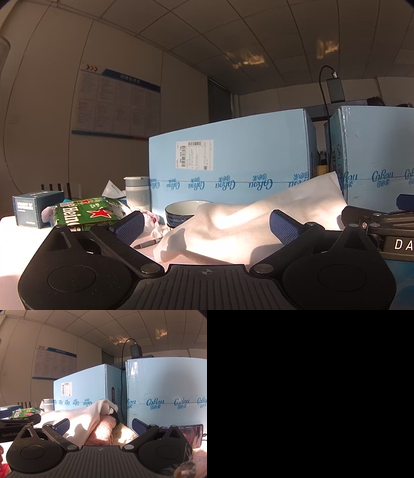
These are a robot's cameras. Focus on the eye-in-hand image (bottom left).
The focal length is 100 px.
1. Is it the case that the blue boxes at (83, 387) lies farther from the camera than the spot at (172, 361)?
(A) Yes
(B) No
(A)
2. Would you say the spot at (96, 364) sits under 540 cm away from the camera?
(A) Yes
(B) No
(A)
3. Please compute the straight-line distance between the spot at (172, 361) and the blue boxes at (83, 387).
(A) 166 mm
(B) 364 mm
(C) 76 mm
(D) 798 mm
(B)
